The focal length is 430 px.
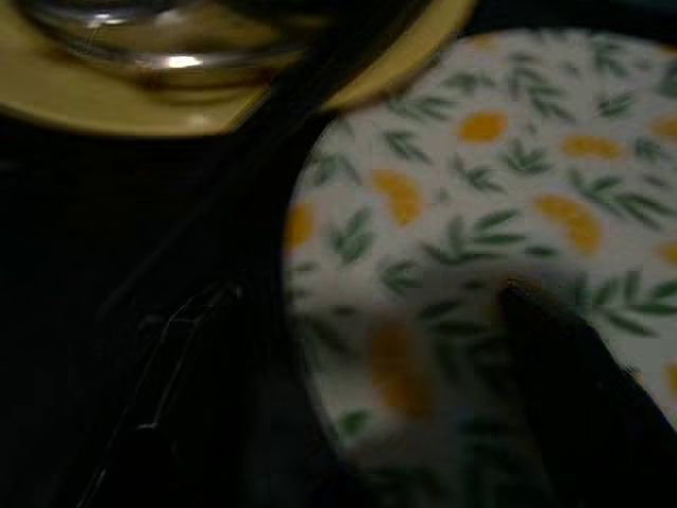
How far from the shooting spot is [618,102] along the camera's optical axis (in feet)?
0.505

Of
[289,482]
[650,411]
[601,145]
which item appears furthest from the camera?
[601,145]

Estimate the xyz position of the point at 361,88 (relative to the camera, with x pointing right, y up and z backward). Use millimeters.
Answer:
(6, 51, -133)

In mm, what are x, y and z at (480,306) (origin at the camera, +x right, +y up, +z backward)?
(36, -14, -112)

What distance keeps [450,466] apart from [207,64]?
0.405 ft

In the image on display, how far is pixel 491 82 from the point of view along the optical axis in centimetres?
15.6

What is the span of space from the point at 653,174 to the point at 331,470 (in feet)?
0.436

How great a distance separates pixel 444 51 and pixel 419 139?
0.045m

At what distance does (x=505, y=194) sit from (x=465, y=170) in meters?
0.014

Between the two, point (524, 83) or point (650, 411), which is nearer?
point (650, 411)

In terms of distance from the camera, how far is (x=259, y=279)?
118 millimetres

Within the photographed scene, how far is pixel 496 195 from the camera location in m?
0.132

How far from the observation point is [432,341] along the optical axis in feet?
0.349

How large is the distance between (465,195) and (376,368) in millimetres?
62

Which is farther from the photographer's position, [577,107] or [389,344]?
[577,107]

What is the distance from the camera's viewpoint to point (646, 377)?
0.329 ft

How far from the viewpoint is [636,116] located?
150 millimetres

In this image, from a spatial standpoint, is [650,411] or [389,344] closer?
[650,411]

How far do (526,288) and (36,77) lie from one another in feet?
0.495

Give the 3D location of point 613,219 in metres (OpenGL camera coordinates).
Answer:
(0.081, 0.010, -0.128)

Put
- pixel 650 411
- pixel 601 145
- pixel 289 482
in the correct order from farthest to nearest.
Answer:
pixel 601 145 > pixel 289 482 > pixel 650 411

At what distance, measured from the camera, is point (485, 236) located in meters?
0.124

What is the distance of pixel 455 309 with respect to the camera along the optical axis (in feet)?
0.366
